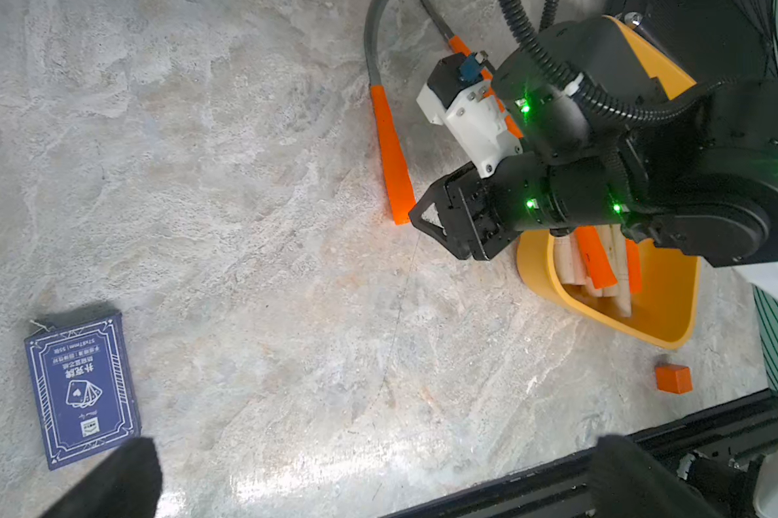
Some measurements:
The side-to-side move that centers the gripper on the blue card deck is 22.0 centimeters to the left.
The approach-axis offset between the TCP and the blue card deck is 18.2 centimeters.
